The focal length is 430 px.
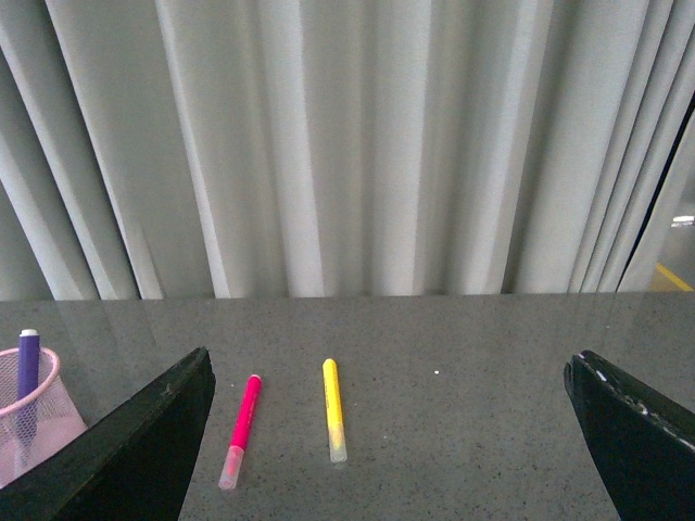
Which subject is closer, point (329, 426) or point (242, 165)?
point (329, 426)

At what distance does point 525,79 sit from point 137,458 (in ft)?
1.783

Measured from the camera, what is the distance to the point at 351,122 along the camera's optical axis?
0.588m

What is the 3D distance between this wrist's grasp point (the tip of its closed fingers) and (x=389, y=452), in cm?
35.2

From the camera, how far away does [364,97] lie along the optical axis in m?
0.575

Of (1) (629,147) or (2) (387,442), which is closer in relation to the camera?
(2) (387,442)

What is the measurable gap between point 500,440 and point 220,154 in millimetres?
473

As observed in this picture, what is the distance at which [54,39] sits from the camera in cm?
49.4

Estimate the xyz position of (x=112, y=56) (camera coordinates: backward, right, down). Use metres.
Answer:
(-0.505, -0.278, -0.247)

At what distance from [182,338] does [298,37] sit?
404 millimetres

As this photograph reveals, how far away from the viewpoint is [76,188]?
0.561 metres

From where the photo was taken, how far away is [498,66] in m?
0.509

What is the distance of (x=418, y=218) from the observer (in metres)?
0.589

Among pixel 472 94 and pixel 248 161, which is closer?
pixel 472 94

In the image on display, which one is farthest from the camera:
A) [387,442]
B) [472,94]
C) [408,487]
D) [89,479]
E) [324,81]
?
[472,94]

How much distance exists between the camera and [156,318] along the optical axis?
2.047 feet

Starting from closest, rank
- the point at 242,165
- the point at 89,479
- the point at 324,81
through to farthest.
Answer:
the point at 89,479, the point at 324,81, the point at 242,165

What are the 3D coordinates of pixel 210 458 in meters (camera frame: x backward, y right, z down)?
(-0.413, -0.132, 0.185)

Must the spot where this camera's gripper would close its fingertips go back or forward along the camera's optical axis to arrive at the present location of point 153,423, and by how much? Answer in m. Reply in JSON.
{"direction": "back", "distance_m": 0.025}

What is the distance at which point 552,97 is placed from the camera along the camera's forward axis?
547mm

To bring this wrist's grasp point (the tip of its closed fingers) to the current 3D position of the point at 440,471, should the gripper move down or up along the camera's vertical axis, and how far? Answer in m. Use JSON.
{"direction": "down", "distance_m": 0.167}

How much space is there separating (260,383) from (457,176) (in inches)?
15.51

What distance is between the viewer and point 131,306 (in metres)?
0.653

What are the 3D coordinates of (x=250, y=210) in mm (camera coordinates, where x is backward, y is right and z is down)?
(-648, -146, -84)

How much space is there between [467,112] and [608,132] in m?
0.172

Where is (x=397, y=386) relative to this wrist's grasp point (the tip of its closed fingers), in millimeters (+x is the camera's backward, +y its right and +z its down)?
(-391, 49, 115)

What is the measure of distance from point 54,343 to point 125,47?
1.298 feet
